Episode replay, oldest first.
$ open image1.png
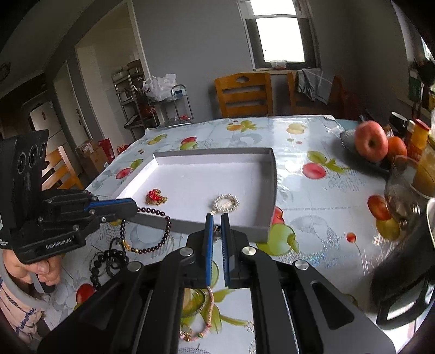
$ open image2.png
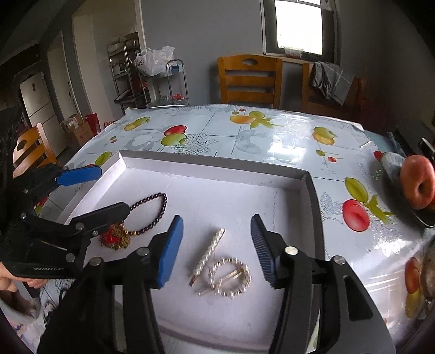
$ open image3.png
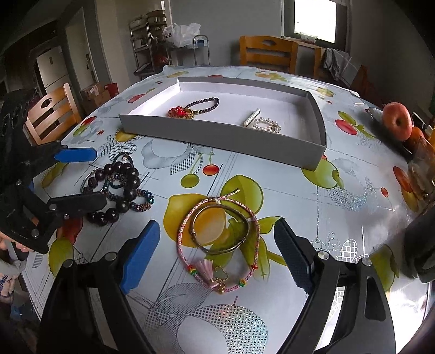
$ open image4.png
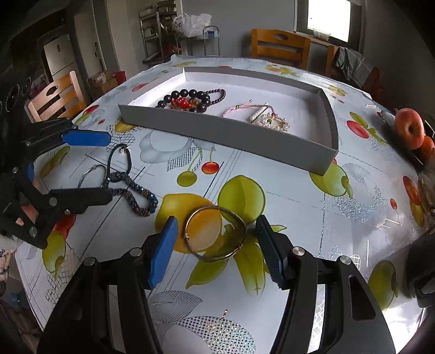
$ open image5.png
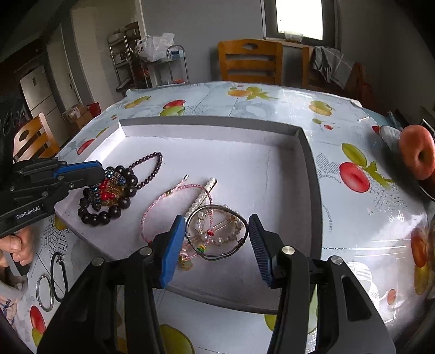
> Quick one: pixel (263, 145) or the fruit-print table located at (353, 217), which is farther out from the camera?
Pixel (263, 145)
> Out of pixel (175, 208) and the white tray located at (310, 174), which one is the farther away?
Pixel (175, 208)
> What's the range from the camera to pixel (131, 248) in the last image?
133 millimetres
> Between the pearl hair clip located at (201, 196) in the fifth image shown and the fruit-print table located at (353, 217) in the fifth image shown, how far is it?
164 millimetres
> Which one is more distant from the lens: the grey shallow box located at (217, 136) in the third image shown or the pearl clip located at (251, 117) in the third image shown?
The pearl clip
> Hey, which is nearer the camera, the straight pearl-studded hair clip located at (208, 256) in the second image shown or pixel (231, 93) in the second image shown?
The straight pearl-studded hair clip located at (208, 256) in the second image shown
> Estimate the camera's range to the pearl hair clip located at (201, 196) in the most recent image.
160 millimetres
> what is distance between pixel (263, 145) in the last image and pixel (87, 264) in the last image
256 millimetres
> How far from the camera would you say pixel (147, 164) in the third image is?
198 millimetres
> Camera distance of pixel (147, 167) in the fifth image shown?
209 millimetres
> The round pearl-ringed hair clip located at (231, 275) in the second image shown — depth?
137 millimetres
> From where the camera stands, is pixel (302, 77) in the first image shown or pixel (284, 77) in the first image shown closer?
Pixel (302, 77) in the first image shown
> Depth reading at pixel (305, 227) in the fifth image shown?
118 millimetres
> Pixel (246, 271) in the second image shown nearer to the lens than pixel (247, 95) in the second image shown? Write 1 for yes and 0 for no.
1
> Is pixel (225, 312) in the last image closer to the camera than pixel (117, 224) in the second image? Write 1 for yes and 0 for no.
1
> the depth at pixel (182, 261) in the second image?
152 millimetres
